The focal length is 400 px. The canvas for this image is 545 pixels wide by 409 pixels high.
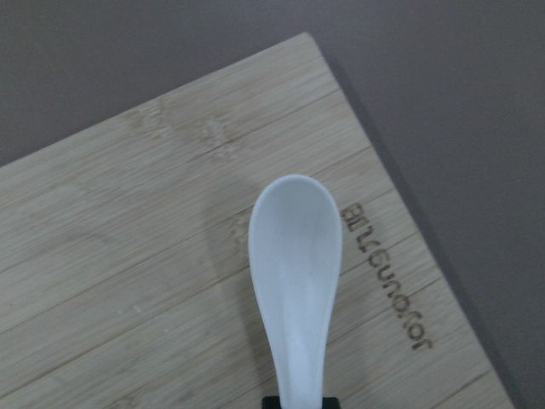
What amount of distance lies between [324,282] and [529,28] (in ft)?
0.629

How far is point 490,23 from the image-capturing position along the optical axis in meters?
0.219

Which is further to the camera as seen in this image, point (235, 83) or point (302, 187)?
point (235, 83)

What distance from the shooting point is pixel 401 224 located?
18.3 cm

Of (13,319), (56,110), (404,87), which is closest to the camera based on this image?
(13,319)

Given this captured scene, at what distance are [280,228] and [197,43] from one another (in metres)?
0.110

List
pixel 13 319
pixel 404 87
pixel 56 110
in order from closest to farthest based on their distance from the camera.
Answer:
pixel 13 319 < pixel 56 110 < pixel 404 87

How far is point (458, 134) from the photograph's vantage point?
207mm

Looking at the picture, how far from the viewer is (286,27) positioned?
207mm

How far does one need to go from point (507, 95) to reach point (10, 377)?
0.882ft

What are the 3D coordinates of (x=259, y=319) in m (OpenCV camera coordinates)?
(-0.006, 0.049, 0.170)

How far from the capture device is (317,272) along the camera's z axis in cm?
15.0

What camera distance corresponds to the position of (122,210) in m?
0.172

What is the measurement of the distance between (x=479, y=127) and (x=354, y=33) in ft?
0.270

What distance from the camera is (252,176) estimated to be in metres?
0.181

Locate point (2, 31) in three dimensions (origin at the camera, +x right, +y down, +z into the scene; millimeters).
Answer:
(-132, -85, 192)

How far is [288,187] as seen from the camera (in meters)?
0.162

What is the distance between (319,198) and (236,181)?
0.041 m

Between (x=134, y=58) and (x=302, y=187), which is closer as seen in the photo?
(x=302, y=187)

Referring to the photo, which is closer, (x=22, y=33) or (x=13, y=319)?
(x=13, y=319)

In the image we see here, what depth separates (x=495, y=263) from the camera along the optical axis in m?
0.198

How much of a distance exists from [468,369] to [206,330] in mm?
117

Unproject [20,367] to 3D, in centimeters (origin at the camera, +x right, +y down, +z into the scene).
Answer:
(-10.1, 6.4, 15.7)
